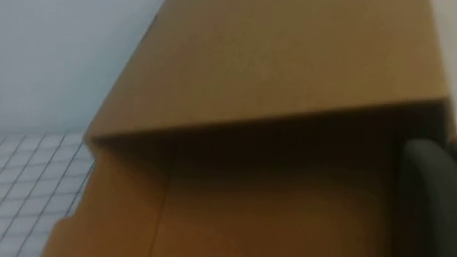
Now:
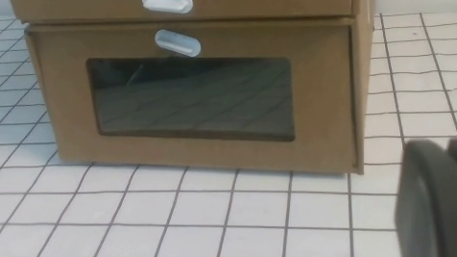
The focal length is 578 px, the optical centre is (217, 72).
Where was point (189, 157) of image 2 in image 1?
out of view
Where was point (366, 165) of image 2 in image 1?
out of view
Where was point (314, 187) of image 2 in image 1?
out of view
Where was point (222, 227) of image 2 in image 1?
out of view
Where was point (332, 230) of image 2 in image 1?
out of view
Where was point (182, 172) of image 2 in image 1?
out of view
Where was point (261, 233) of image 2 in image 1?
out of view
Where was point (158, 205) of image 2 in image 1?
out of view
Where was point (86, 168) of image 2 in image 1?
out of view
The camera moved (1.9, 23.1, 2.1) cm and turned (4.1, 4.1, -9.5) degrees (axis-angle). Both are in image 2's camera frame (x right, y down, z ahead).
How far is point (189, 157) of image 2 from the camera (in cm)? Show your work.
Same point in image 1: out of view, so can't triangulate
Depth by eye ≈ 53.4 cm
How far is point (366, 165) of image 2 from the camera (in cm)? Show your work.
Same point in image 1: out of view, so can't triangulate
Depth by eye ≈ 51.5 cm
